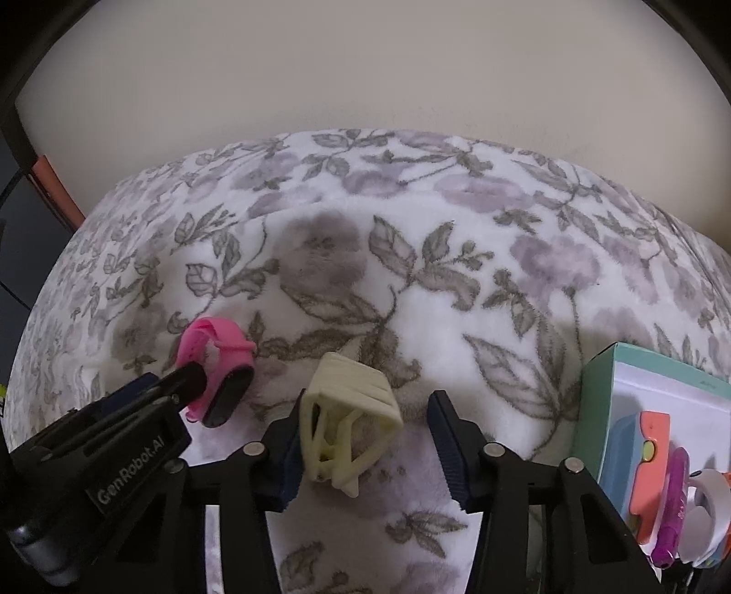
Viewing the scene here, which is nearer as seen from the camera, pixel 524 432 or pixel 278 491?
pixel 278 491

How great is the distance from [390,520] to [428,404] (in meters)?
0.056

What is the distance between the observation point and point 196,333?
0.127 metres

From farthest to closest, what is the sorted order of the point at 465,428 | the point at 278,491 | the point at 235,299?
the point at 235,299
the point at 465,428
the point at 278,491

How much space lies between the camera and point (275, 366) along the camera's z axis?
0.143m

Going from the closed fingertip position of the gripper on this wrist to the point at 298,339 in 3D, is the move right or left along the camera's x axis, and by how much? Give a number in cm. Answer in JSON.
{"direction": "left", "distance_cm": 4.0}

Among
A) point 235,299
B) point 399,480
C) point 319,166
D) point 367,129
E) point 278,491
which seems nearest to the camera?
point 278,491

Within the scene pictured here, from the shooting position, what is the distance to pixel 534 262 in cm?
15.2

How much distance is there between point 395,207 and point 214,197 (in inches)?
7.61

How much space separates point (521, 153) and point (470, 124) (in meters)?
0.062

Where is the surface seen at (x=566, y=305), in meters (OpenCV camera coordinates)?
(0.115, -0.010, 0.137)

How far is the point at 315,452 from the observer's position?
9.1 cm

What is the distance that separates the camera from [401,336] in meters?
0.142

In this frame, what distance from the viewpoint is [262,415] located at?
131 millimetres

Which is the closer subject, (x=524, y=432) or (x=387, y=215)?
(x=524, y=432)

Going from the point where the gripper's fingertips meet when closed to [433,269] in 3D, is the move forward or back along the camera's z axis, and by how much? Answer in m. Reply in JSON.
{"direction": "forward", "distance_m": 0.029}

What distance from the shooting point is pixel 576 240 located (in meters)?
0.157

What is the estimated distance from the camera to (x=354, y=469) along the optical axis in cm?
9.6

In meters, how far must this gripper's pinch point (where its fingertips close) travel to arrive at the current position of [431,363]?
0.033

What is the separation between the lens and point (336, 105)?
0.839 ft

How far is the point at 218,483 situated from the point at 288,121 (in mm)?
386

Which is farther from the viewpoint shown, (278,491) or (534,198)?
(534,198)

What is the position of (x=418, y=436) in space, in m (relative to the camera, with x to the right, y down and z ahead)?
(0.022, 0.051, 0.119)

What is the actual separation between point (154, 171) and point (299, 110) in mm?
326

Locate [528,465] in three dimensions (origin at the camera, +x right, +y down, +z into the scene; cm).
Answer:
(5.0, 4.5, 7.0)

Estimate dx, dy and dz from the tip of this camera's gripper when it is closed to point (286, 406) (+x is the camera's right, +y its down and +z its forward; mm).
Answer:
(-43, 6, 3)

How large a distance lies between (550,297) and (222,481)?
0.176 metres
